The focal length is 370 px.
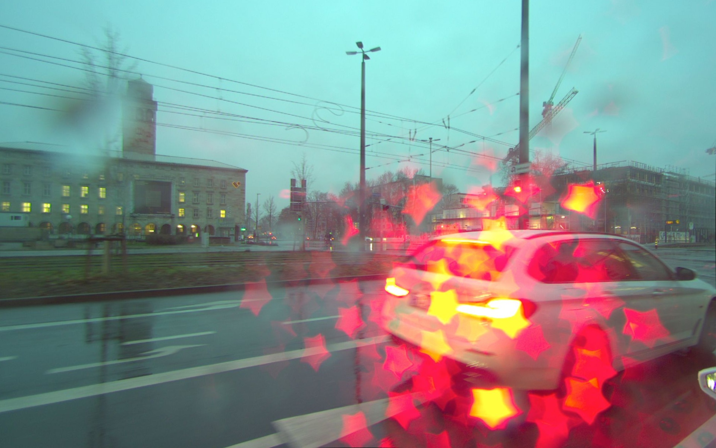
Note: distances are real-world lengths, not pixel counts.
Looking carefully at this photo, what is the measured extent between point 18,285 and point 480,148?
53.0 feet

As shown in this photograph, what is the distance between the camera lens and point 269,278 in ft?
29.4

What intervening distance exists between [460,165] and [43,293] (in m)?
15.3

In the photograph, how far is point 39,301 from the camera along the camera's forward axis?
6.62 m

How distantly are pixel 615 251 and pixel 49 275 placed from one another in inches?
444

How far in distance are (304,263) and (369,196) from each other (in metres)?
12.8

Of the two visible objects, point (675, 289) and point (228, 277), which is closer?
point (675, 289)

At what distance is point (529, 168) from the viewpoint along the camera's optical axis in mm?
15860

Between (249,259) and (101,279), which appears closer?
(101,279)

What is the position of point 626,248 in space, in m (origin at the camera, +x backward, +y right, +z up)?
(-3.99, 2.89, -0.22)

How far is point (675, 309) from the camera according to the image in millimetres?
4126

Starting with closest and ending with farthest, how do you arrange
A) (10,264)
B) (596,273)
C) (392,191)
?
(596,273) < (10,264) < (392,191)

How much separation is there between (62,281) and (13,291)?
1070 mm

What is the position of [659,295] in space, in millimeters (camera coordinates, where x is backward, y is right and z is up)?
(-3884, 3158, -695)

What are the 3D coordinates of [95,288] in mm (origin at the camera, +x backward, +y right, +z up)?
(-7375, -5328, -1189)

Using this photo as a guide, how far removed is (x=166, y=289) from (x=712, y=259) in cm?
912

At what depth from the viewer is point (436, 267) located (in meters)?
3.37

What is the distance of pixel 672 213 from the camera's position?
6065cm

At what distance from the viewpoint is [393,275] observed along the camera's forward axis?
3840 millimetres

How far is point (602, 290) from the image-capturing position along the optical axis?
336 centimetres

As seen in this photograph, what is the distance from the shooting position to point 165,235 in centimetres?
4490

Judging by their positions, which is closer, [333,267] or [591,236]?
[591,236]

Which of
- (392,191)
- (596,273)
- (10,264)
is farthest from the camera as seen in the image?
(392,191)
